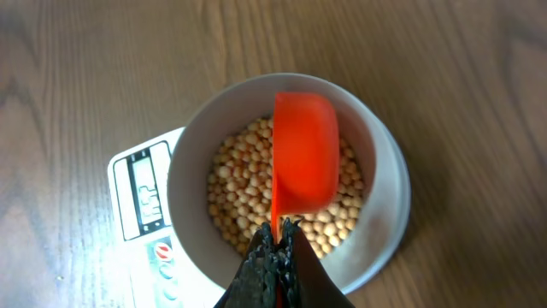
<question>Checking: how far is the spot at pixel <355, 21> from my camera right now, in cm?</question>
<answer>Approx. 25.4 centimetres</answer>
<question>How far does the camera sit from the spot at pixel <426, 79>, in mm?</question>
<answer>Approx. 231 millimetres</answer>
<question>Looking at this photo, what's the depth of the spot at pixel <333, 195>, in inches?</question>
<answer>Approx. 5.1 inches</answer>
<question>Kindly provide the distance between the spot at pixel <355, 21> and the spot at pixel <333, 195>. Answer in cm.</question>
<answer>Approx. 19.3 centimetres</answer>
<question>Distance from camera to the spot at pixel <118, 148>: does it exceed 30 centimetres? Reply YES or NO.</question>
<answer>NO</answer>
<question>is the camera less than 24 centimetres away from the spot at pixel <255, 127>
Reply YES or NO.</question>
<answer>YES</answer>
